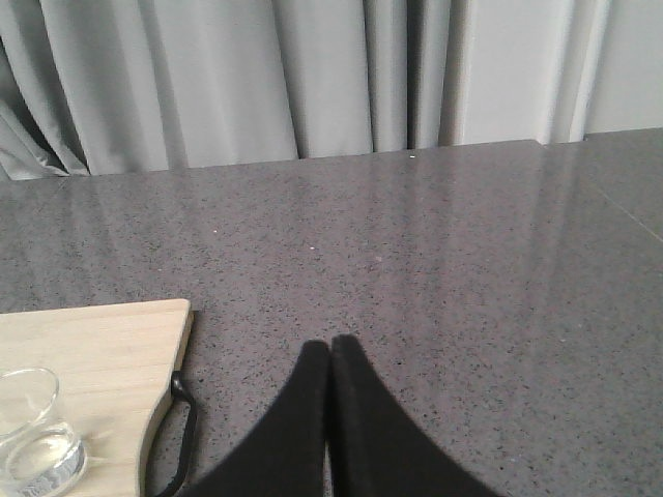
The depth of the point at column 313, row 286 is 47.4cm.
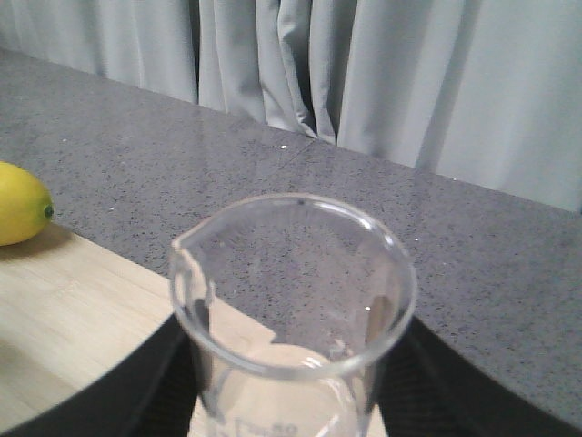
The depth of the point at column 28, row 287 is 31.5cm.
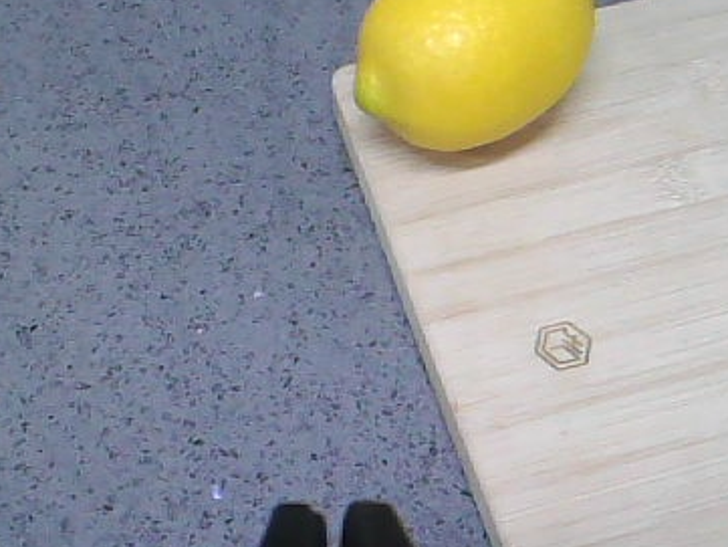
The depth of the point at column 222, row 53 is 41.0cm.
